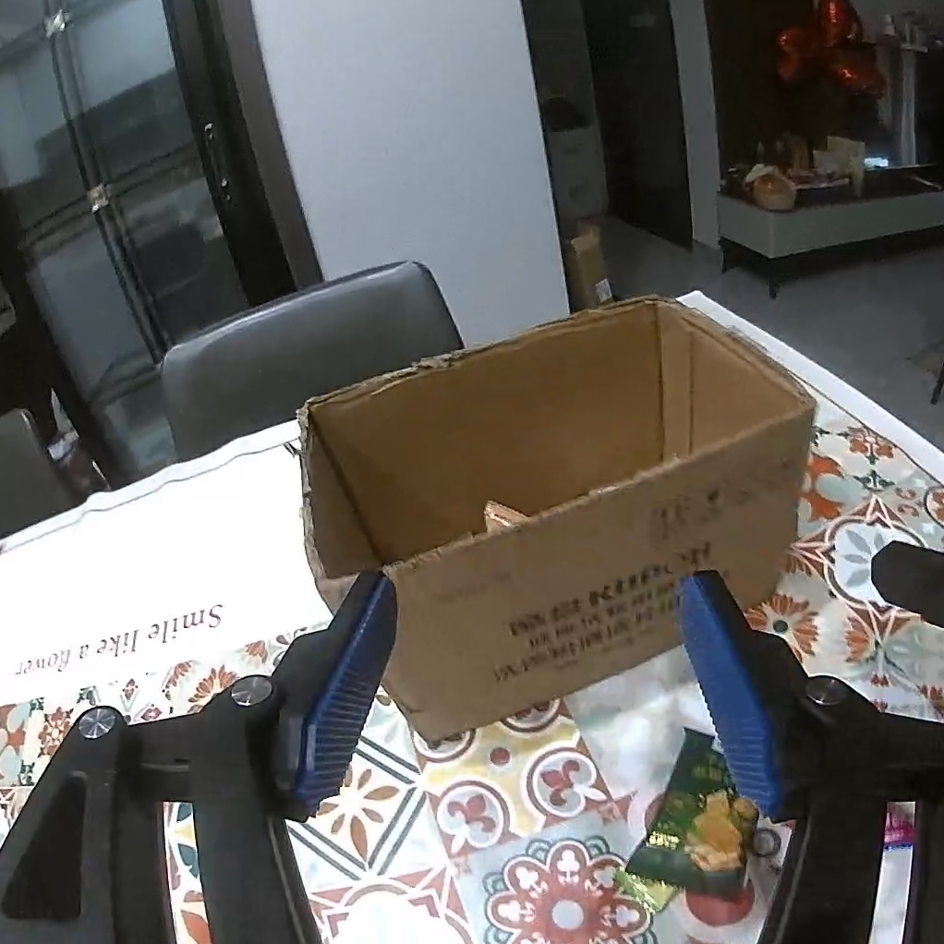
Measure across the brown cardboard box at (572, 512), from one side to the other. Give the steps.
True size ≈ 20.2 cm
Opposite edges: (512, 339), (626, 667)
Size in the image = √((626 − 512)² + (667 − 339)²) = 347 px
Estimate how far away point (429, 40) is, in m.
1.03
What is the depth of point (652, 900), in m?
0.20
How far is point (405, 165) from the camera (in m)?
1.18
